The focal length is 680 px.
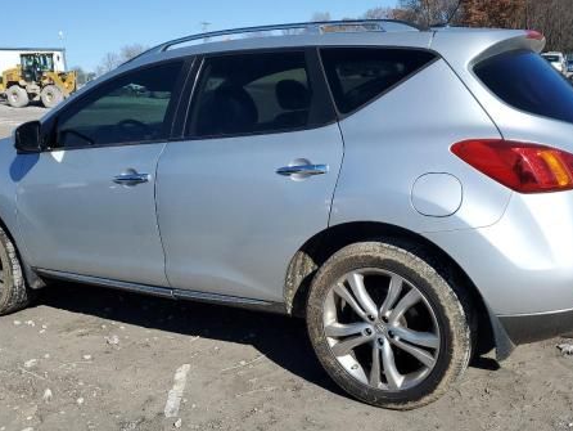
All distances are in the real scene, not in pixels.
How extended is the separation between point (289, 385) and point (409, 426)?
746 millimetres

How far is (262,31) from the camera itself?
3.84 m

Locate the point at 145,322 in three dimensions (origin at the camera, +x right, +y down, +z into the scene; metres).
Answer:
(-0.97, 0.74, 4.75)

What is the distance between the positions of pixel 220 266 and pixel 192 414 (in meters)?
0.78

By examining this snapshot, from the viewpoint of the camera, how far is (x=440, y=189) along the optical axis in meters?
3.01

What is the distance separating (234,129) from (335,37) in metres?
0.73

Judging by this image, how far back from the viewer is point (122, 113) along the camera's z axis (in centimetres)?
423

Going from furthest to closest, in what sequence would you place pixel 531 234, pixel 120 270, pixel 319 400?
pixel 120 270, pixel 319 400, pixel 531 234

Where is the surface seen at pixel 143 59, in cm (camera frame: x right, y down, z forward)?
(-88, -95, 417)

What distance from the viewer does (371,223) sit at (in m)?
3.20

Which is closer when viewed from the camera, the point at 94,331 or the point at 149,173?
the point at 149,173

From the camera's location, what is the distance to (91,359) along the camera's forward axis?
4.16m

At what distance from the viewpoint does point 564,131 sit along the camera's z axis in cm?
309

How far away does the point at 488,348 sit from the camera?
3378 millimetres

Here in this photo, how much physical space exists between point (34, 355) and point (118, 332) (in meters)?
0.55

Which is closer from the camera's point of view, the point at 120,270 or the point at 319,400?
the point at 319,400

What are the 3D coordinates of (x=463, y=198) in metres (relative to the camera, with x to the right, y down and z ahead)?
(0.78, -0.07, 2.96)

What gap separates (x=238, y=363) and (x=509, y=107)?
6.89 feet

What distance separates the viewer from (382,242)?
3216 mm

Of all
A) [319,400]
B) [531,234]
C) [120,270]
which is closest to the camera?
[531,234]

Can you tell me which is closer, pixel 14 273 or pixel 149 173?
pixel 149 173

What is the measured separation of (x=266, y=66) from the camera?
3.69 meters

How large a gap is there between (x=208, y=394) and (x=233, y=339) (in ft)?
2.49
